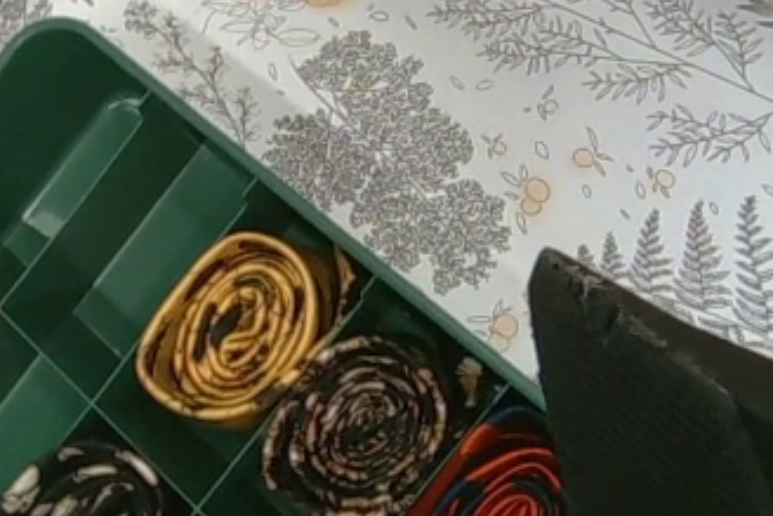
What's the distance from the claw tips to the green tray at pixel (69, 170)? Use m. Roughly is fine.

The straight-line distance between the gripper tips and the green tray at pixel (69, 170) is 0.33 m.

